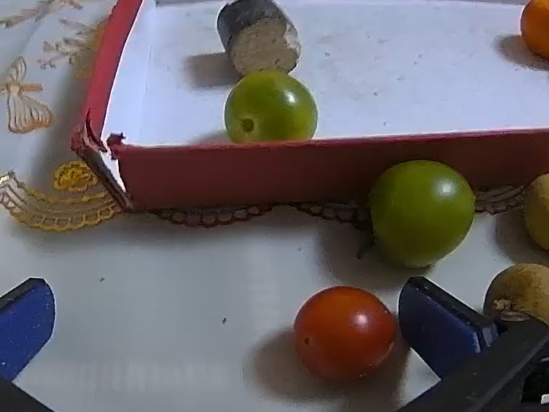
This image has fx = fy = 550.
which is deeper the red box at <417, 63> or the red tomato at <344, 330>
red box

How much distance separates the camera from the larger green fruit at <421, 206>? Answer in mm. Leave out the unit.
154

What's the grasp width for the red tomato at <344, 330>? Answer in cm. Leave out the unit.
2.5

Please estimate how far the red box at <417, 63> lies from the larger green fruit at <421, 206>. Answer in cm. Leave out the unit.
13.7

